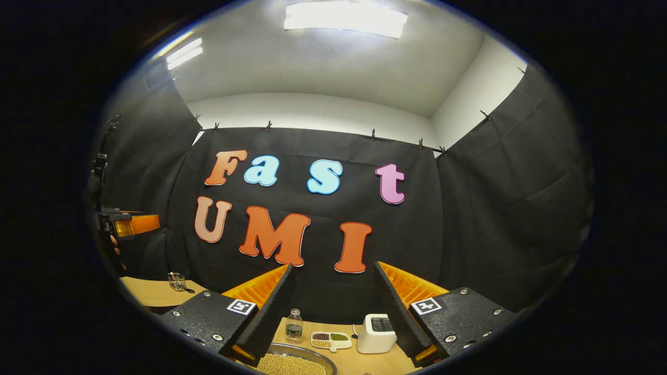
Given point (219, 99) and point (210, 183), the farther one from the lens is point (219, 99).
Depth-wise, of point (371, 232) and point (275, 84), the nearer is point (371, 232).
Seen from the camera, point (406, 265) lies at a depth of 84.2 cm.
Between point (219, 99) and point (187, 234), the distance is 250.5 cm.
The camera's distance to point (445, 232) comes out to 92.5 cm.
Measured from the camera, point (187, 234) is 80.1 cm away.
Straight-line distance, point (275, 84) to point (406, 265): 295.1 cm.
